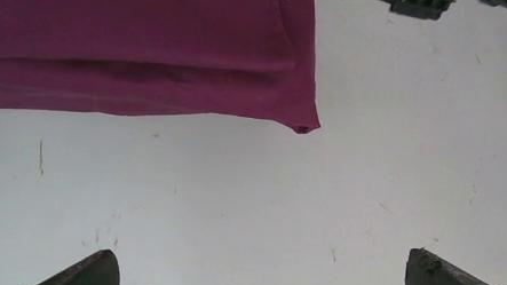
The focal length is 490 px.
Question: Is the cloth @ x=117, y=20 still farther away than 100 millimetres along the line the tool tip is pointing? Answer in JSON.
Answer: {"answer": true}

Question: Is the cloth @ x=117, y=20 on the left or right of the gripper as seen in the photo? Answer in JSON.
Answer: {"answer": "left"}

